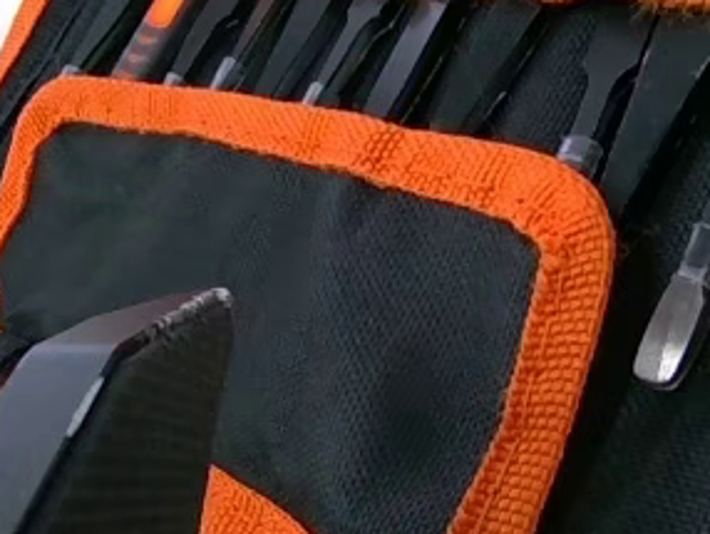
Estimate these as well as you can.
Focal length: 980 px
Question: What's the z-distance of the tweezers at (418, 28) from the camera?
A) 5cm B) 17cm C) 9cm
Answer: B

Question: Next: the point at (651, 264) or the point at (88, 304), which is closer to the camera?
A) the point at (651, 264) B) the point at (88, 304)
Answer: A

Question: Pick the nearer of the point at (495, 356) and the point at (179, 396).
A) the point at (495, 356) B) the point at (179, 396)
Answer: B

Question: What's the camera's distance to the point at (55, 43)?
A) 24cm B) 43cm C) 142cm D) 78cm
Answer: A

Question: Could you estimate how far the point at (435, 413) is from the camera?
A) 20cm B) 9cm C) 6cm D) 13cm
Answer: D

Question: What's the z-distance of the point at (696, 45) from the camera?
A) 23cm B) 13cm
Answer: B

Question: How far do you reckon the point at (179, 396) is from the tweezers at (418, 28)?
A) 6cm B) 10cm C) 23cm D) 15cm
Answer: B

